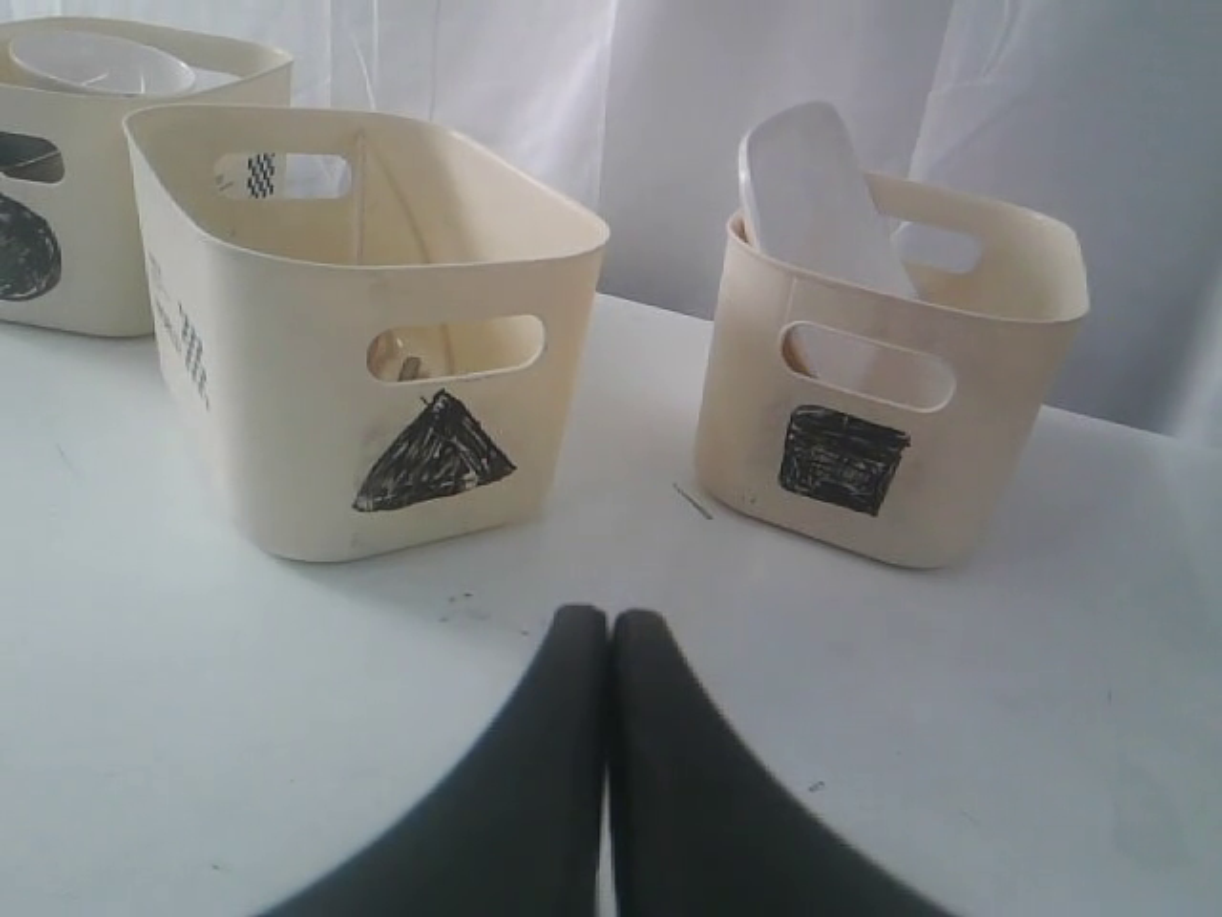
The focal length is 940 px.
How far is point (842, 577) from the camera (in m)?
0.483
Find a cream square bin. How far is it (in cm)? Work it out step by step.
Pixel: (888, 472)
Endpoints: (715, 329), (1039, 404)
Apparent size = √((1039 - 715)² + (404 - 329)²) = 333 px
True size ≈ 15.7 cm
Distance from the camera = focal length × true size / apparent size = 940 × 15.7 / 333 = 44.3 cm
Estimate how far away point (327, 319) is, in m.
0.362
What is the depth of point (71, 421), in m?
0.526
